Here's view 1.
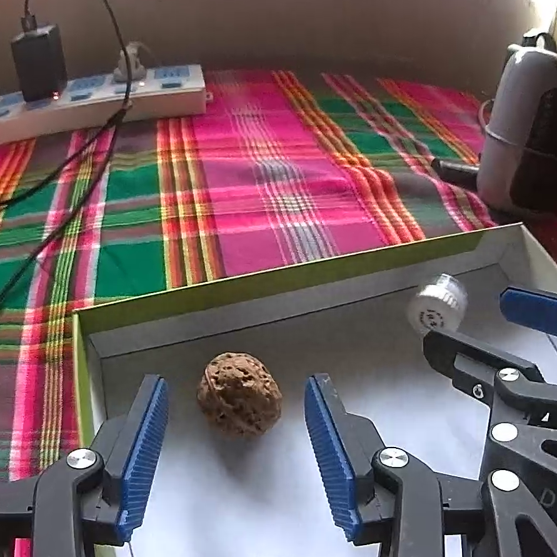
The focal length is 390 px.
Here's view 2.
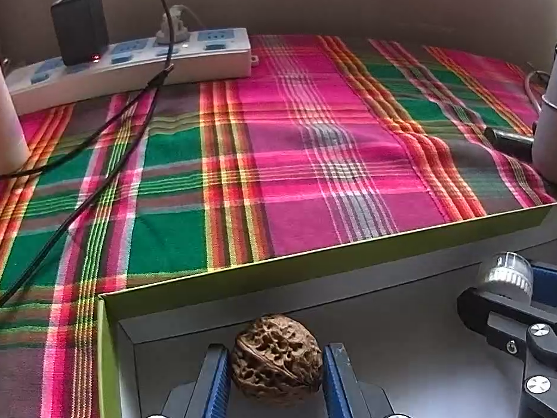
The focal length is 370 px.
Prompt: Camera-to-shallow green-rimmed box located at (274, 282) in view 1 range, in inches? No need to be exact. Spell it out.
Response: six inches

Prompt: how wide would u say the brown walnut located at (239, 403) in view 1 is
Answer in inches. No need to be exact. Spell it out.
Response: one inch

